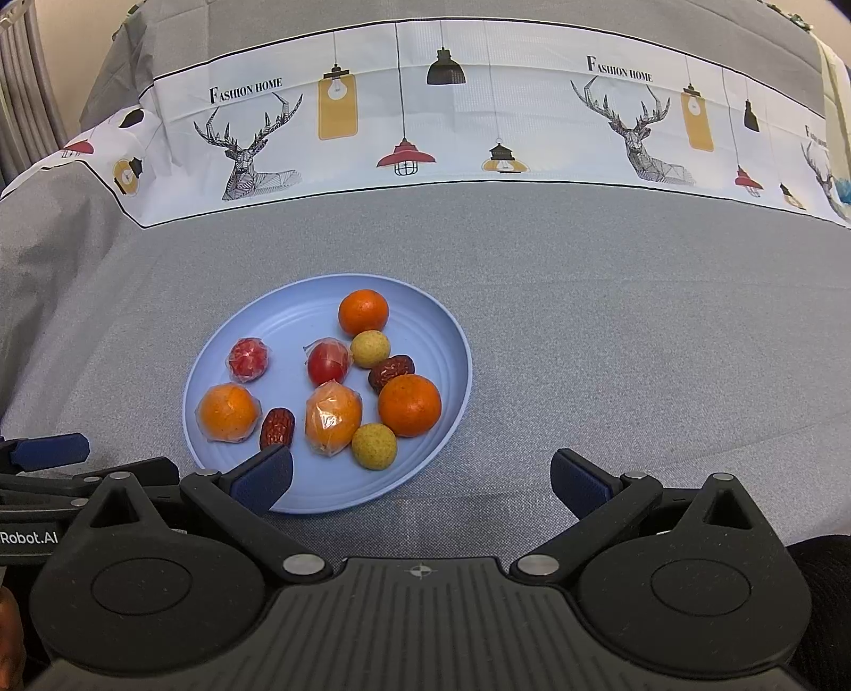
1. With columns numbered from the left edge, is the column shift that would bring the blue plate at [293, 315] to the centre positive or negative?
positive
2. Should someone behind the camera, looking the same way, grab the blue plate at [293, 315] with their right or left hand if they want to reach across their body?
right
